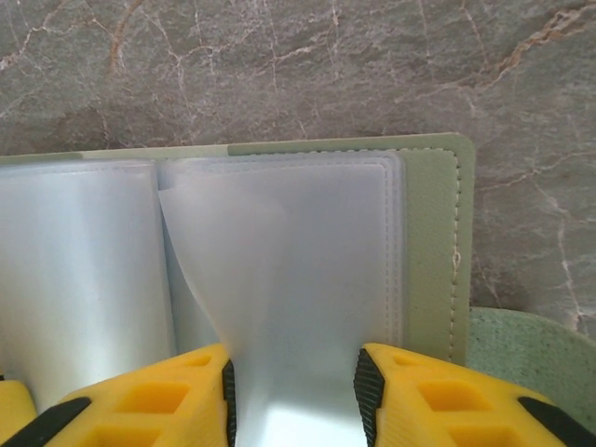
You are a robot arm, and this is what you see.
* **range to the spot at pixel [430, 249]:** 8 cm
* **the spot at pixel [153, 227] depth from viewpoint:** 9 cm
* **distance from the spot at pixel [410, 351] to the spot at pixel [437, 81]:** 6 cm
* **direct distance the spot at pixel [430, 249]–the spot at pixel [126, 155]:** 8 cm
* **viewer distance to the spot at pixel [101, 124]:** 10 cm
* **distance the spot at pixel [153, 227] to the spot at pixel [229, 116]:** 4 cm
